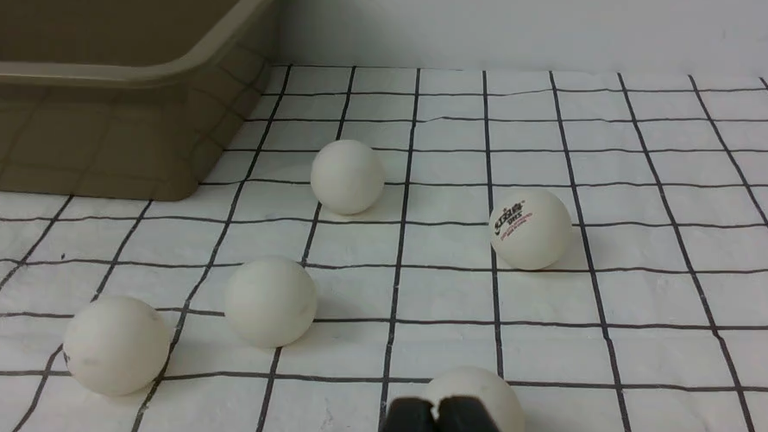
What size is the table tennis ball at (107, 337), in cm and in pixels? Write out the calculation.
Real span: about 3.7 cm
Edges: (80, 310), (151, 381)
Span in the image = sqrt((151 - 80)^2 + (381 - 310)^2) = 100 px
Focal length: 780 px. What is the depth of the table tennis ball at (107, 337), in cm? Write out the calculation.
Distance from the camera = focal length * real span / span in the image = 780 * 3.7 / 100 = 28.9 cm
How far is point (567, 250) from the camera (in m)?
0.364
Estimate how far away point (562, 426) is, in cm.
28.1
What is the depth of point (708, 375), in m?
0.301
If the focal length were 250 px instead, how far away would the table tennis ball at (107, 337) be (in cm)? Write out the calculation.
Distance from the camera = focal length * real span / span in the image = 250 * 3.7 / 100 = 9.2 cm
